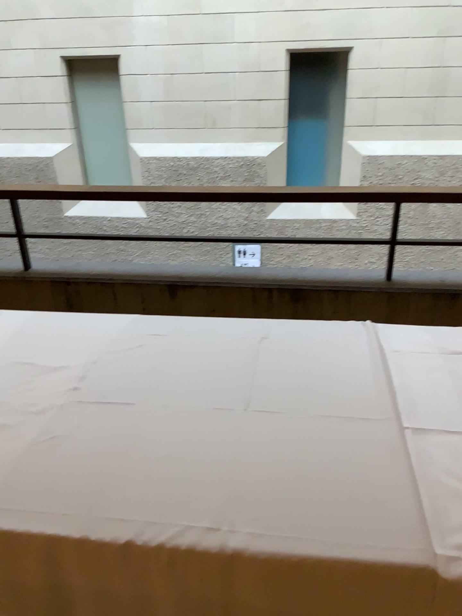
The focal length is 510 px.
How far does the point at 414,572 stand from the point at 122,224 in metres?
2.09

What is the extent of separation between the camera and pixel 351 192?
7.77ft

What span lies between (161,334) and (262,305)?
0.93m

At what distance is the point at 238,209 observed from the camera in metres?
2.48

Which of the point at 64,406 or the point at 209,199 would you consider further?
the point at 209,199

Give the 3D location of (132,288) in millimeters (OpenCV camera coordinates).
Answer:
(-493, -63, 2586)

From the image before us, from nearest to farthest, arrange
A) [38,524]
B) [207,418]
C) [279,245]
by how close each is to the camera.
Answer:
[38,524], [207,418], [279,245]

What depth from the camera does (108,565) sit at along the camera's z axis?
3.08 ft

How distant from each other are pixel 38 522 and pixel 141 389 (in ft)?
1.38

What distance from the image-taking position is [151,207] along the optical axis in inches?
99.1

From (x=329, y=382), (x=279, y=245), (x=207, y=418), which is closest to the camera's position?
(x=207, y=418)

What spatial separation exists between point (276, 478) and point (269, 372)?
37 centimetres

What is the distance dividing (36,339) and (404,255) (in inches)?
67.9

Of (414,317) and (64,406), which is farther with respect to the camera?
(414,317)

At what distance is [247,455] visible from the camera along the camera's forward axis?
3.54 ft

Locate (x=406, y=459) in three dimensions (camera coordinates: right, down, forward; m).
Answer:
(0.37, 0.33, 1.06)

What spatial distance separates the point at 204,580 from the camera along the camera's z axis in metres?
0.92

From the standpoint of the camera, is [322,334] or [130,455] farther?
[322,334]

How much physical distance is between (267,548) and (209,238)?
1808 millimetres

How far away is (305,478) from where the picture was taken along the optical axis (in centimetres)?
101

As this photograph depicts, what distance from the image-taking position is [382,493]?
97cm

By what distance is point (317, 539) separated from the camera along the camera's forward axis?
2.92ft

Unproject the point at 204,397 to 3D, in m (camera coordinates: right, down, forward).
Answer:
(-0.06, 0.24, 1.27)
